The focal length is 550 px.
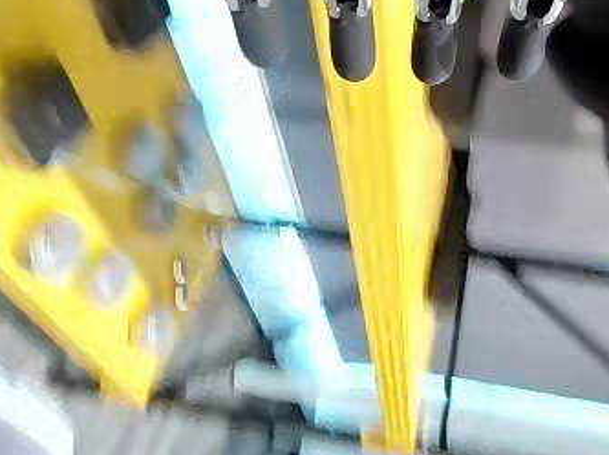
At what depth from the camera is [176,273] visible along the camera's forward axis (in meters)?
0.98

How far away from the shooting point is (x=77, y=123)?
697mm

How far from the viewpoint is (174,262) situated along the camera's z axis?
0.97 m

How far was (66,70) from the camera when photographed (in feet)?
2.31
